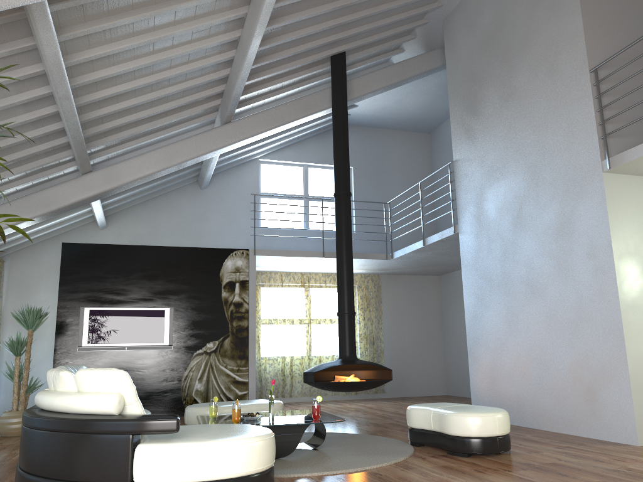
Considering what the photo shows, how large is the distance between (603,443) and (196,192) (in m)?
8.14

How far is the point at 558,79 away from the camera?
5.98 m

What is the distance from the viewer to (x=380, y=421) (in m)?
7.14

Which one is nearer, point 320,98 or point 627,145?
point 627,145

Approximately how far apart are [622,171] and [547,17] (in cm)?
205

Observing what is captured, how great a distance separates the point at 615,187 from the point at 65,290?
733 centimetres

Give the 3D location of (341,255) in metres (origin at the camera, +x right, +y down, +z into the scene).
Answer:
(0.26, 0.19, 7.38)

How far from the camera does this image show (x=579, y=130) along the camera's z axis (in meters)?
5.66

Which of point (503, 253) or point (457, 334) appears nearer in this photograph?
point (503, 253)

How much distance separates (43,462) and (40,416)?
28 cm

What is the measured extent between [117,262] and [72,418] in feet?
18.5

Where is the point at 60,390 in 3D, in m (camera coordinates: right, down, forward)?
(-1.68, 0.97, 3.59)

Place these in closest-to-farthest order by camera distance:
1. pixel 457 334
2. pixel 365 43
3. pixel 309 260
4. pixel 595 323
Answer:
pixel 595 323 → pixel 365 43 → pixel 309 260 → pixel 457 334

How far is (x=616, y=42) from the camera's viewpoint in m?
5.76

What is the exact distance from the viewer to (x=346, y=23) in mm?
7231

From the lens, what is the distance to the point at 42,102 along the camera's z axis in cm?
555

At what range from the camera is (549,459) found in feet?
14.3

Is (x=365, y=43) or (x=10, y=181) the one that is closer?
(x=10, y=181)

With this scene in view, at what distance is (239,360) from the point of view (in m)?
8.80

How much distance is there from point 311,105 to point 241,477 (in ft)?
20.2

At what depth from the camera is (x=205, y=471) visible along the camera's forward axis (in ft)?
10.0

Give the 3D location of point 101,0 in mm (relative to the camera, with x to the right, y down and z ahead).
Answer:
(-1778, -1940, 4498)

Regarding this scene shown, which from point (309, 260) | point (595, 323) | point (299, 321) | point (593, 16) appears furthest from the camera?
point (299, 321)
